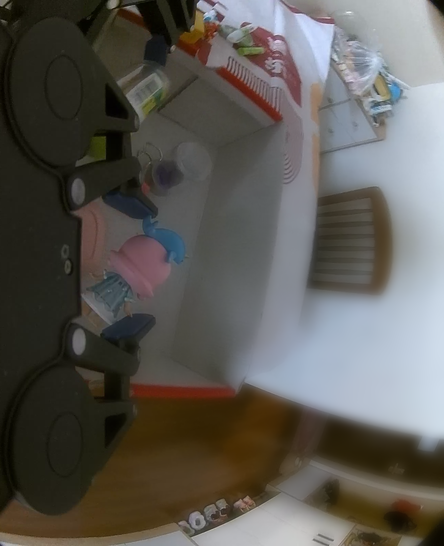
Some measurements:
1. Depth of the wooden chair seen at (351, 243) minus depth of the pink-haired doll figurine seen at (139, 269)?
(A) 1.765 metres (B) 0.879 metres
(B) 0.879 metres
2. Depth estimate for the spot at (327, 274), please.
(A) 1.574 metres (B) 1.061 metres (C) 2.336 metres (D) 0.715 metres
(B) 1.061 metres
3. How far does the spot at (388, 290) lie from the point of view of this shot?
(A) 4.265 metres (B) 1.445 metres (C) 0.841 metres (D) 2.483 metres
(C) 0.841 metres
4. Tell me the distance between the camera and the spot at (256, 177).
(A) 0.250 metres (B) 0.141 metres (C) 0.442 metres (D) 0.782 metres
(A) 0.250 metres
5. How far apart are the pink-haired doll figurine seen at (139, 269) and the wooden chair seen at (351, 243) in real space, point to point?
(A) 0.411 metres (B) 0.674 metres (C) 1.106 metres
(C) 1.106 metres
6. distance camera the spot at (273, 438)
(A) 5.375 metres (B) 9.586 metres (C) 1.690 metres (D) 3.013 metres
(C) 1.690 metres
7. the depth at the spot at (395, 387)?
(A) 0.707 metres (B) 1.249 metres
(A) 0.707 metres
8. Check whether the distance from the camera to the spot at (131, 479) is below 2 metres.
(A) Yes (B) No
(A) Yes
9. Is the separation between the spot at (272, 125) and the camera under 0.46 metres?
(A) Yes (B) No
(A) Yes
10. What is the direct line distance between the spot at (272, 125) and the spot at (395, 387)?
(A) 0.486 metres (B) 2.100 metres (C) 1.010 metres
(C) 1.010 metres
